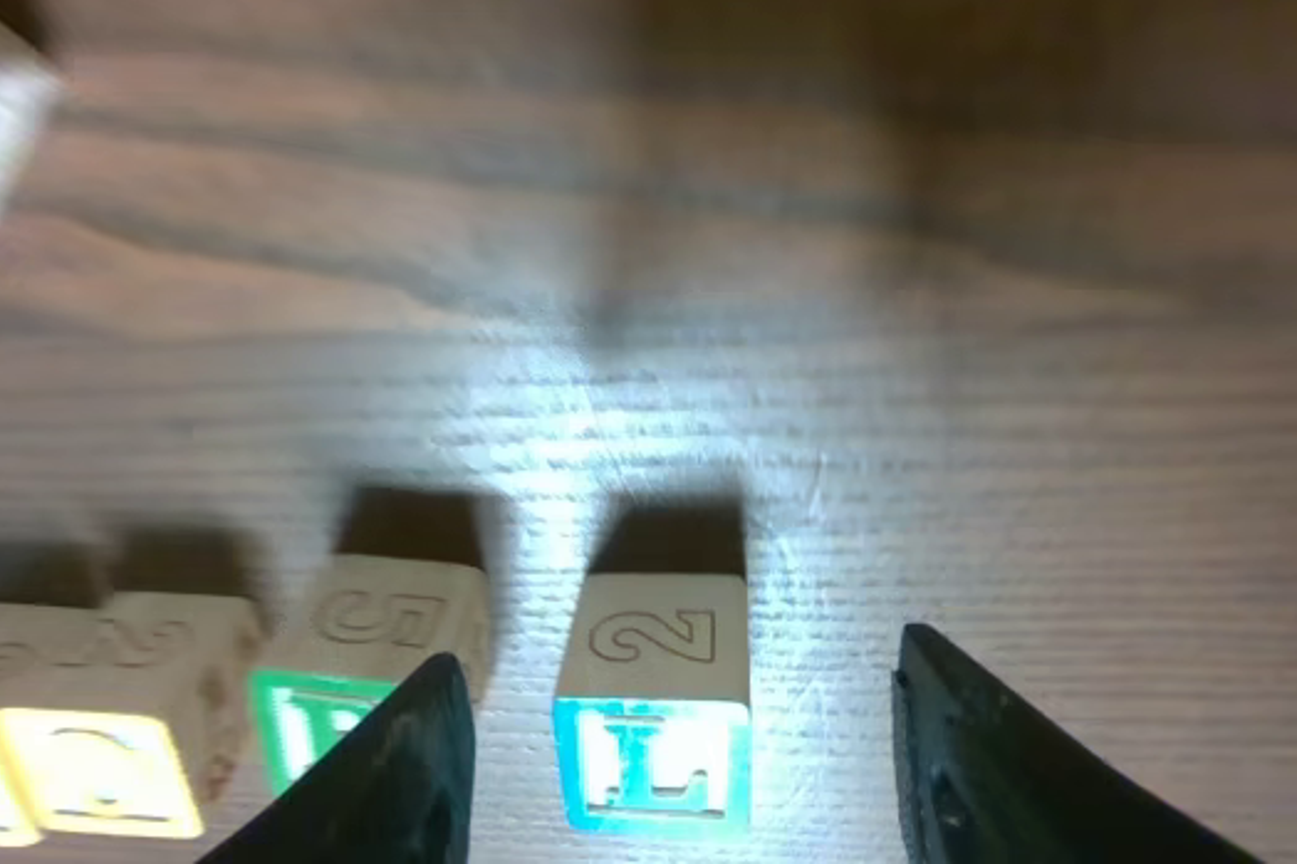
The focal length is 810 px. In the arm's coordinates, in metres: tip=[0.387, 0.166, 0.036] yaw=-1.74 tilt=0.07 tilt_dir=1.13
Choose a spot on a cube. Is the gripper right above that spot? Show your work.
Cube: at (654, 679)
Spot straight below the gripper: (680, 506)
Gap right in the picture ≈ -0.003 m
Gap up in the picture ≈ -0.017 m
Picture right, in the arm's axes = (cos(yaw), sin(yaw)) = (cos(-1.74), sin(-1.74)) = (-0.168, -0.986)
Picture up, in the arm's axes = (-sin(yaw), cos(yaw)) = (0.986, -0.168)
Move = gap right × picture right + gap up × picture up = -0.003 × (-0.168, -0.986) + (-0.017) × (0.986, -0.168) = (-0.016, 0.006) m
Target = tip + move = (0.387, 0.166) + (-0.016, 0.006) = (0.371, 0.172) m
Length of the move = √((-0.016)² + 0.006²) = 0.017 m
Lined up (within 0.02 m)? 0.017 < 0.02, so yes
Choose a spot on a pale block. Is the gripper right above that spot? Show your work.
Pale block: at (120, 729)
Spot straight below the gripper: (680, 506)
Gap right in the picture ≈ -0.090 m
Gap up in the picture ≈ -0.031 m
Picture right, in the arm's axes = (cos(yaw), sin(yaw)) = (cos(-1.74), sin(-1.74)) = (-0.168, -0.986)
Picture up, in the arm's axes = (-sin(yaw), cos(yaw)) = (0.986, -0.168)
Move = gap right × picture right + gap up × picture up = -0.090 × (-0.168, -0.986) + (-0.031) × (0.986, -0.168) = (-0.015, 0.094) m
Target = tip + move = (0.387, 0.166) + (-0.015, 0.094) = (0.372, 0.260) m
Length of the move = √((-0.015)² + 0.094²) = 0.095 m
Lined up (within 0.02 m)? 0.095 ≥ 0.02, so no
